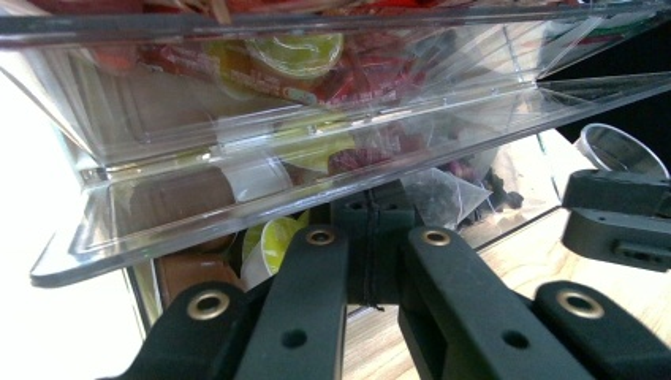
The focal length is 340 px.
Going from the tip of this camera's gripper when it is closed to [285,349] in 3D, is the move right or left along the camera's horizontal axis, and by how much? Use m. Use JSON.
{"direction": "left", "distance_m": 0.017}

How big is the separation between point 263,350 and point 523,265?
30.6 cm

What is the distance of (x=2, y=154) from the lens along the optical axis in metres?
0.244

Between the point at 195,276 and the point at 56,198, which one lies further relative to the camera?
the point at 56,198

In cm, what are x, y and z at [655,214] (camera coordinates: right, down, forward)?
(16.4, 1.2, 17.4)

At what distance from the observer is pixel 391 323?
23.9cm

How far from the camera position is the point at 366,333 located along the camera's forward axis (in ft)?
0.761

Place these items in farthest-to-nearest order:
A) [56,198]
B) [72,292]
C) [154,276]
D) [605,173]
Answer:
1. [56,198]
2. [72,292]
3. [605,173]
4. [154,276]

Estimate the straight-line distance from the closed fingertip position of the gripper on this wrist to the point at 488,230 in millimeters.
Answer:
149

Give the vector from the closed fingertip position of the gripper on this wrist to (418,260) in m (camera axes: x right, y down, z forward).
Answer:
(0.007, 0.012, -0.043)

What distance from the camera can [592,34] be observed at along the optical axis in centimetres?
15.1

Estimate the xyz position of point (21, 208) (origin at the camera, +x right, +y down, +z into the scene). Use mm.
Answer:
(-208, 12, 226)

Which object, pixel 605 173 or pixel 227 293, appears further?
pixel 605 173

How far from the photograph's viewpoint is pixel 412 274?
7.2 centimetres

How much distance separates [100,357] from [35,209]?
0.112 meters

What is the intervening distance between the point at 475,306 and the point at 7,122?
1.137 ft

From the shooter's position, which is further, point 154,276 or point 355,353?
point 355,353

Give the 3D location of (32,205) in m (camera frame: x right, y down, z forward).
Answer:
(-0.203, 0.010, 0.229)

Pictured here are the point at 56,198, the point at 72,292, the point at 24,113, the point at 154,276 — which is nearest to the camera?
the point at 154,276

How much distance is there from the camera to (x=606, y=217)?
0.154 metres

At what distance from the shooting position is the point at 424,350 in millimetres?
67

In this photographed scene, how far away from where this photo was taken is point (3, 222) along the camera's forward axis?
0.218 m

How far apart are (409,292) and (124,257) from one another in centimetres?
5.8

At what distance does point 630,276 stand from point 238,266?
35.7 centimetres

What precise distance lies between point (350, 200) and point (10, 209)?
255mm

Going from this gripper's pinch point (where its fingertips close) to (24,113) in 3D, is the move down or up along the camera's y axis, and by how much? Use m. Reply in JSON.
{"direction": "up", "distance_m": 0.062}

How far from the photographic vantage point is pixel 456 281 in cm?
6.1
